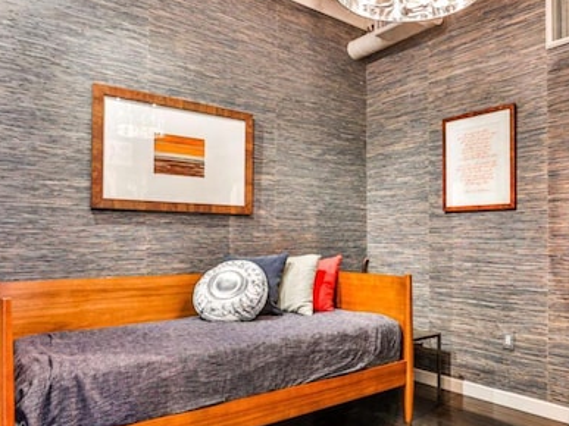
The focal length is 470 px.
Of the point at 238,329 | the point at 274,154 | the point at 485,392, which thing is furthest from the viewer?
the point at 274,154

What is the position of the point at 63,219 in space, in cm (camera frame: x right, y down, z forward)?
(-114, 4, 267)

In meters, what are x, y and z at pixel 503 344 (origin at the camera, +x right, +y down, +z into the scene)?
(1.37, 0.82, 2.73)

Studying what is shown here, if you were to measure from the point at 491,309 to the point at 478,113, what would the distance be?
4.18 feet

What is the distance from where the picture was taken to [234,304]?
264 cm

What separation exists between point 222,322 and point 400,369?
40.8 inches

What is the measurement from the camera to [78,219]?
8.90ft

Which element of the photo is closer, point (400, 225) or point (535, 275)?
point (535, 275)

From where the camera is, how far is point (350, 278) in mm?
3010

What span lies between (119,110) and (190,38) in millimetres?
661

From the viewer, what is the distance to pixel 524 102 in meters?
2.75

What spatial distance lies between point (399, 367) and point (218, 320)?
1.05m

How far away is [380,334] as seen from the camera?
253 cm

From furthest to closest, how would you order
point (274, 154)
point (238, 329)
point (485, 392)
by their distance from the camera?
point (274, 154)
point (485, 392)
point (238, 329)

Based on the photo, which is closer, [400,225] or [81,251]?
[81,251]

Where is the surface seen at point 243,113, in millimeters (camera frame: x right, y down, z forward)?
(-255, -654, 3264)

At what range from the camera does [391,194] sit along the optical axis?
3.62m

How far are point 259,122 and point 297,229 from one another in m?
0.80

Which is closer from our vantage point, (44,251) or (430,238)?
(44,251)

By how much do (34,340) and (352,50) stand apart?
292 cm

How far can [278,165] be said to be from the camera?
11.2 feet

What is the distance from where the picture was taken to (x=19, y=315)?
96.5 inches

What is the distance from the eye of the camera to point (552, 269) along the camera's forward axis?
2.53 metres
